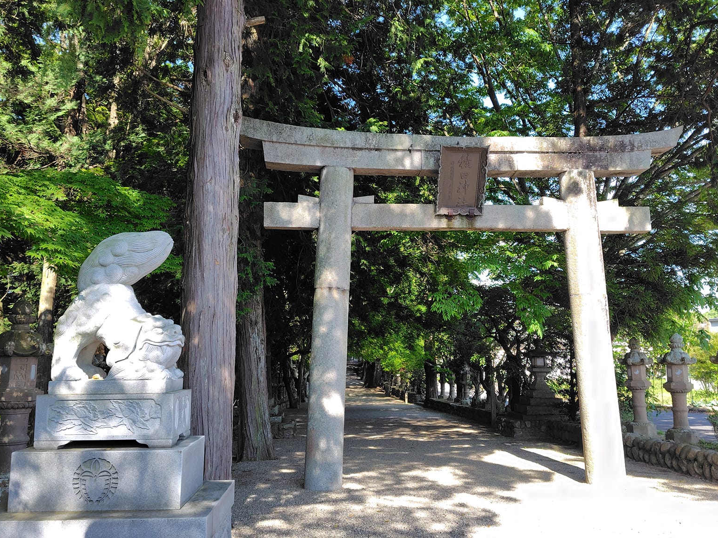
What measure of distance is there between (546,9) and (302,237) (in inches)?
294

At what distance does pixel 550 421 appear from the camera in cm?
1192

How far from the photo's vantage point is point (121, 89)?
970 centimetres

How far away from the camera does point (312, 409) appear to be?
678 cm

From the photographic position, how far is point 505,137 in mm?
7765

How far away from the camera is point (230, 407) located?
5.50 meters

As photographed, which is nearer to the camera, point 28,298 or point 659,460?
point 659,460

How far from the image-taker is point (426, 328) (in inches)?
547

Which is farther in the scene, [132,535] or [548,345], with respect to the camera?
[548,345]

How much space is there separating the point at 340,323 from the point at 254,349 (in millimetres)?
2434

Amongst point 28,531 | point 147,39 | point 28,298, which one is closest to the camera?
point 28,531

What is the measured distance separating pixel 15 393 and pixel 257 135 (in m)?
4.70

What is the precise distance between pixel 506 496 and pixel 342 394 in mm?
2198

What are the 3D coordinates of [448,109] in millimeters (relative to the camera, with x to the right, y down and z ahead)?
(1764, -3167, 11126)

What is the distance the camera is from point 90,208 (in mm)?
7424

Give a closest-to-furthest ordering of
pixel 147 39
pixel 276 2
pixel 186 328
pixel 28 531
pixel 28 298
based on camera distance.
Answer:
pixel 28 531 → pixel 186 328 → pixel 276 2 → pixel 147 39 → pixel 28 298

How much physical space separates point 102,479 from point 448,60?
10454 millimetres

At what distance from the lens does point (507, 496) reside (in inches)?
253

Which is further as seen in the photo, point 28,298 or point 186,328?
point 28,298

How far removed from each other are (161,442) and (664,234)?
412 inches

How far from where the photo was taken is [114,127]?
475 inches

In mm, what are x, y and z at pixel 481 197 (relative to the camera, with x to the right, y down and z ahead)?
(1632, -949, 7473)

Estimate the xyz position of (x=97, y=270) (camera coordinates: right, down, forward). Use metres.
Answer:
(-1.75, 0.01, 3.74)
